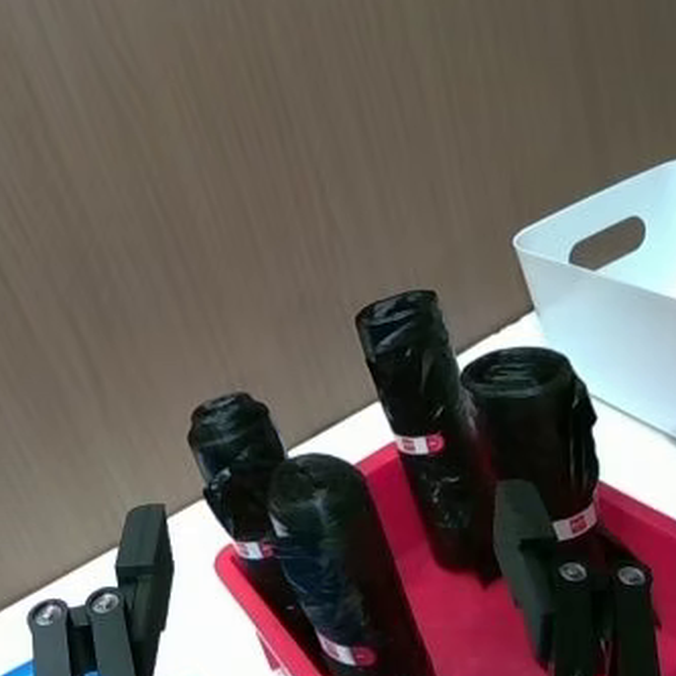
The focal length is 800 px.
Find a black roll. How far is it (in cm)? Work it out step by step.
Position in the image: (333, 553)
Edges: (294, 594), (392, 559)
Span in the image = sqrt((392 - 294)^2 + (594 - 559)^2) = 104 px
Actual span ≈ 4.0 cm
Distance from the camera = focal length * actual span / span in the image = 800 * 4.0 / 104 = 30.8 cm
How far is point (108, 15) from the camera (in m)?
0.52
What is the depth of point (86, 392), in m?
0.56
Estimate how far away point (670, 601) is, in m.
0.37
